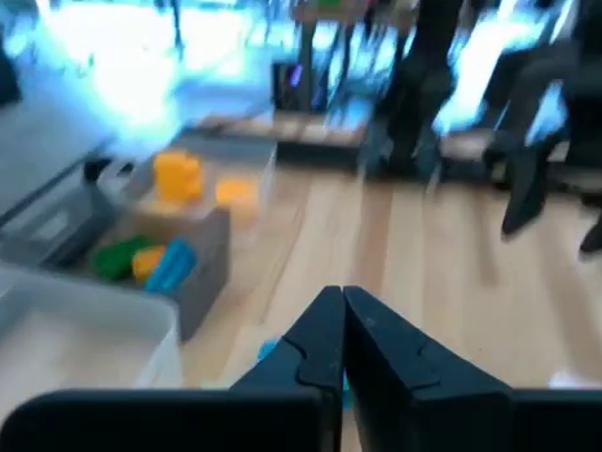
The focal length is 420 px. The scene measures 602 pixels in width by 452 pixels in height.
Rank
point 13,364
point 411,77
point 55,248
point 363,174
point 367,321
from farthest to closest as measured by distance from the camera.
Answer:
point 363,174 → point 411,77 → point 55,248 → point 13,364 → point 367,321

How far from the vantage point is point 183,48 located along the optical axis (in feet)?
14.56

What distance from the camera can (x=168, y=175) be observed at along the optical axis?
565 mm

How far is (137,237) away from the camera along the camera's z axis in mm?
493

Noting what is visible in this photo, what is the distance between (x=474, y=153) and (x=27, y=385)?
0.66 meters

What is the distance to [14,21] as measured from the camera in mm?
4620

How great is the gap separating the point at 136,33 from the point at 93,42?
0.47 metres

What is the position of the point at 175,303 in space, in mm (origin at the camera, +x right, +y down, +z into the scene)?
(-107, 66, 357)

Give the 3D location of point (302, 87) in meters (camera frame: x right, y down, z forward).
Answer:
(0.008, -0.701, 2.133)

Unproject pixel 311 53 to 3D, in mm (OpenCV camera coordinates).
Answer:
(49, -797, 1949)

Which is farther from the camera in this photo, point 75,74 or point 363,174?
point 75,74

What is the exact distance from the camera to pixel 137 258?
0.46m

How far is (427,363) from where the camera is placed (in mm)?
65

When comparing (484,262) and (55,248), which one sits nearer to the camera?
(55,248)

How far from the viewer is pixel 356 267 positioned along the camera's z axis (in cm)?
49.2

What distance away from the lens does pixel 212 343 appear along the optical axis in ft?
1.33

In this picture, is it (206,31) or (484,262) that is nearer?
(484,262)

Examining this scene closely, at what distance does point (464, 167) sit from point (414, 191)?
0.09 m

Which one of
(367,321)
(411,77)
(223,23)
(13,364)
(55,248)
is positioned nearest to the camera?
(367,321)

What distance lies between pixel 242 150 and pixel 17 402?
39.7 cm

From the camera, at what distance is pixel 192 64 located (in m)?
4.12

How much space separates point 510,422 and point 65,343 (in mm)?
450

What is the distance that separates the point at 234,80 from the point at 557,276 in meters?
3.61
